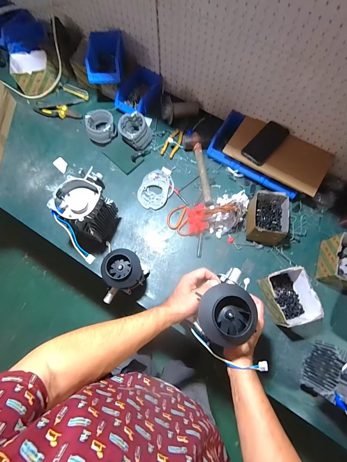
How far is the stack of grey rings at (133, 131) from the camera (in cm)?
85.6
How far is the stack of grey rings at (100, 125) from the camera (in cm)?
87.6
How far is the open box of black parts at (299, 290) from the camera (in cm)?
68.2
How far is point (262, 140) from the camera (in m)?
0.77
